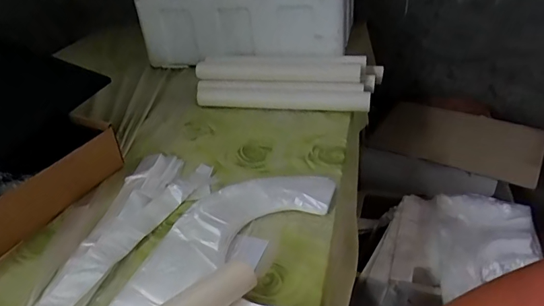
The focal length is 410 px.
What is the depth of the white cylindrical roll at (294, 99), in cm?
85.3
